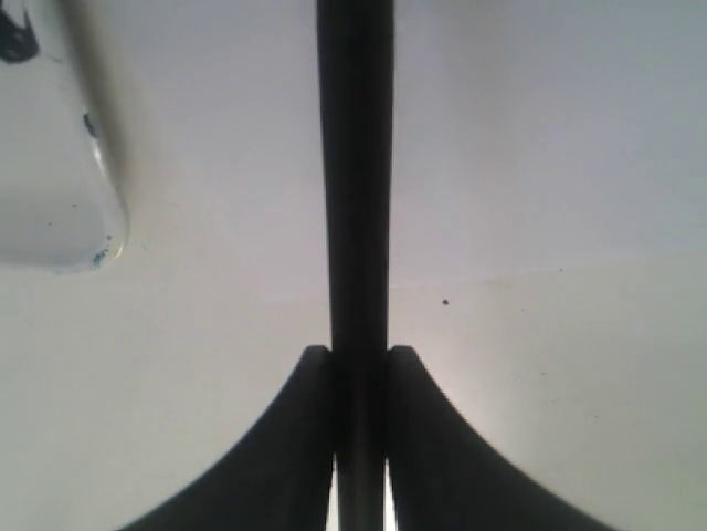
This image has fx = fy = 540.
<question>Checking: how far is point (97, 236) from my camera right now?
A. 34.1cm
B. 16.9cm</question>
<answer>B.</answer>
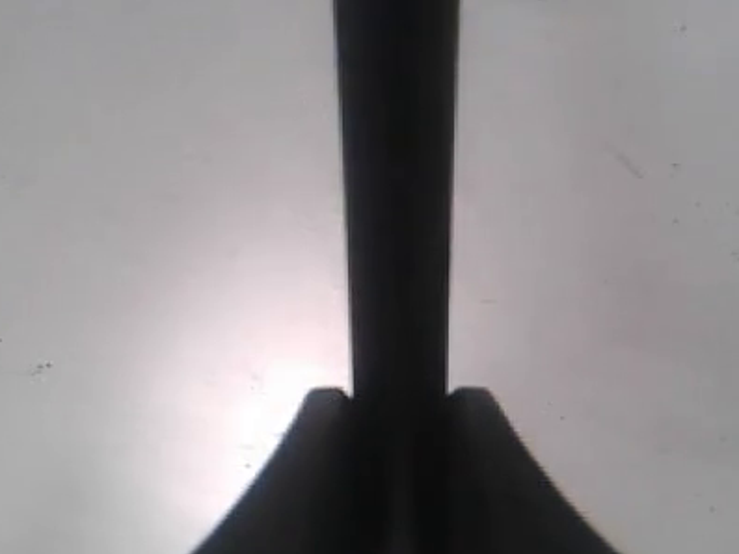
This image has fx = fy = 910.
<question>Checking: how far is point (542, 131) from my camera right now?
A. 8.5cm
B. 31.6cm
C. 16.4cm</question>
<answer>C.</answer>
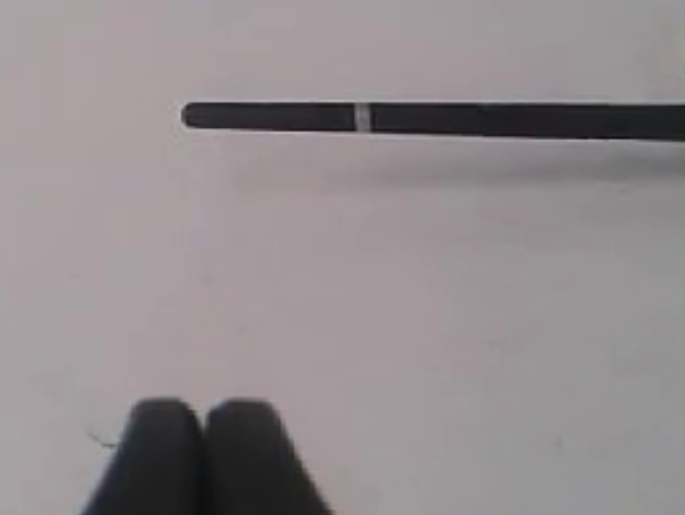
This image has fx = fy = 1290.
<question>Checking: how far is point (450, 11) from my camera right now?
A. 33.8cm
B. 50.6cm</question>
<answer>B.</answer>
